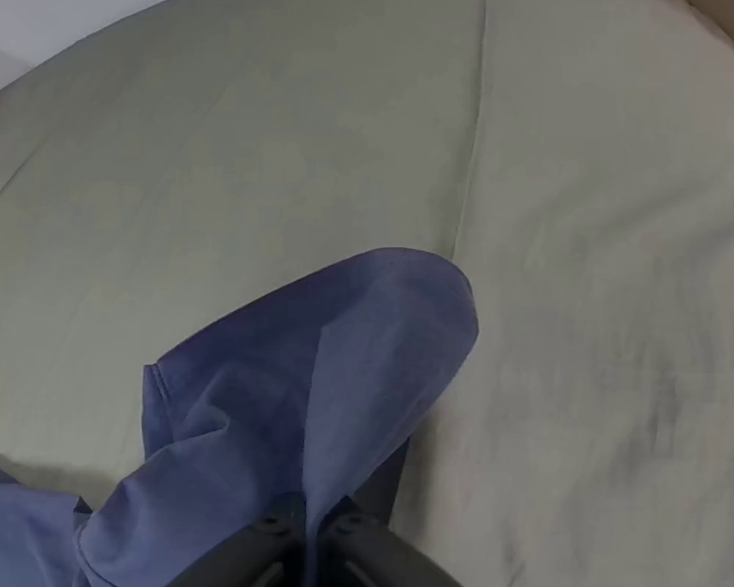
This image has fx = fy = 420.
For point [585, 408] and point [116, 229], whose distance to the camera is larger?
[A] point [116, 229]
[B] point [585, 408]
[A]
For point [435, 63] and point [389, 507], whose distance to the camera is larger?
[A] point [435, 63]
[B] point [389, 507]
[A]
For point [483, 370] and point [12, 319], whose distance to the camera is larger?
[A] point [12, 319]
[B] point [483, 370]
[A]
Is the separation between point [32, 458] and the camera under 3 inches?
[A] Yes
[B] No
[B]
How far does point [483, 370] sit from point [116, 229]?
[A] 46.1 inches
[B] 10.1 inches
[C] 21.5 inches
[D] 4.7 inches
[B]
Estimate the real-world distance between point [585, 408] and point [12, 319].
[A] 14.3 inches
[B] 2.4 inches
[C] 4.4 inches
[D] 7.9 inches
[A]
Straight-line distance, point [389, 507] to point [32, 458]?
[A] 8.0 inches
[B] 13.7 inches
[A]
